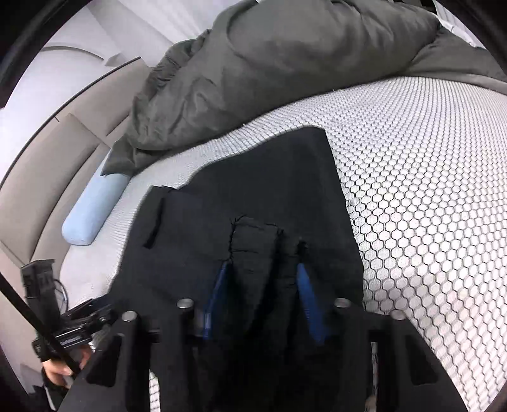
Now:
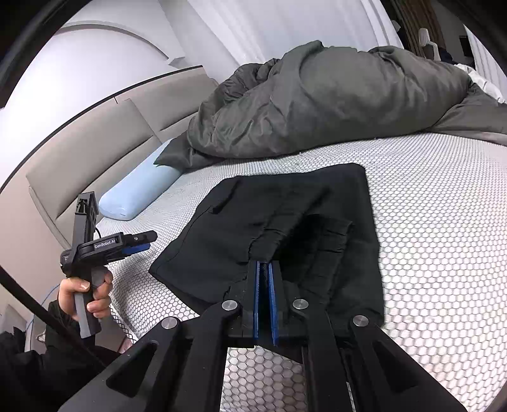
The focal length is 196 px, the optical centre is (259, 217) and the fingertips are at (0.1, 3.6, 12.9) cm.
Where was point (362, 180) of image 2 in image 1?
[322, 150]
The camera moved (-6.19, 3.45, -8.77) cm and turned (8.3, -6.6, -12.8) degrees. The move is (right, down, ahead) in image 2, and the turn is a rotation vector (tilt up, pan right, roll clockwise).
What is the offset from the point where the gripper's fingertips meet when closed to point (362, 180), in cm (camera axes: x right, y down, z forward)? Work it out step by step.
Same point in image 1: (322, 150)
Lens distortion: too large to triangulate
Estimated depth ~ 28.2 cm
Right of the camera ~ 16.7 cm
Down from the camera ~ -5.9 cm
From the fingertips = (right, down, depth) - fingertips = (16.7, -5.9, 28.2) - (0.1, 3.6, 12.9) = (16.6, -9.5, 15.3) cm
Between the fingers? no
